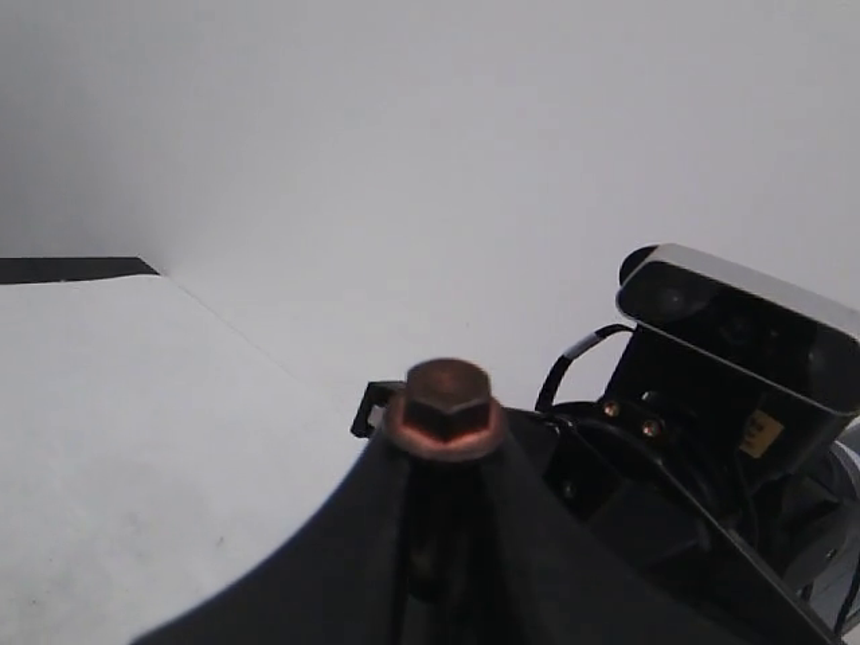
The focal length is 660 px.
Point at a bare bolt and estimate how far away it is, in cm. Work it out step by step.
Location: (446, 395)
Endpoints: (405, 399), (491, 399)
Size in pixels = 491 − 405 = 86 px
Actual size ≈ 1.3 cm
Depth = focal length × actual size ÷ size in pixels = 660 × 1.3 ÷ 86 = 10.0 cm
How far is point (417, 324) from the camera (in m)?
0.76
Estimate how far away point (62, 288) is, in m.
0.71
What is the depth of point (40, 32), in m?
0.85
